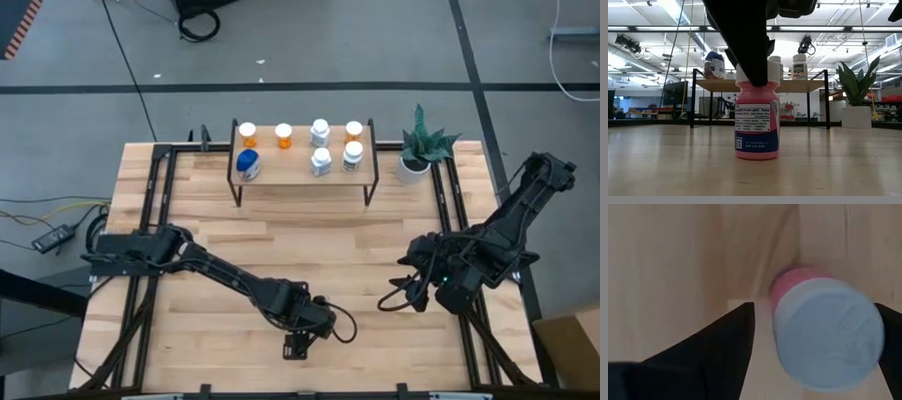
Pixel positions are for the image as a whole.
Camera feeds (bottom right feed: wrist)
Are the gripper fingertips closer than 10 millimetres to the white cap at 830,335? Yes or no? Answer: No
